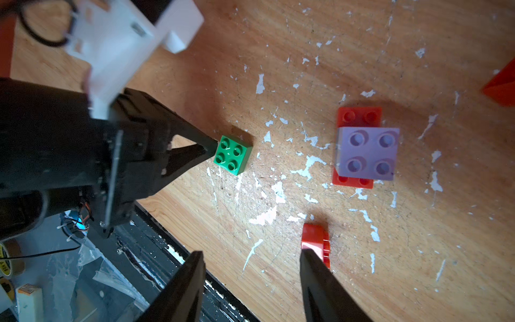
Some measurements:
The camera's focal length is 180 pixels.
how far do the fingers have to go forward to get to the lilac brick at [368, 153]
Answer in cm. 4.3cm.
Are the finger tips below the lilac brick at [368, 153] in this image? Yes.
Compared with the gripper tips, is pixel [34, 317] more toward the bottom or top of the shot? Bottom.
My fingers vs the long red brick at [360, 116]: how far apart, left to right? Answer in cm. 8.8cm to the right.
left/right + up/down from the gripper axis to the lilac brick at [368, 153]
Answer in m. 0.074m to the right, 0.038m up.
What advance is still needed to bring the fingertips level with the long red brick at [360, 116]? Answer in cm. 8.6cm.
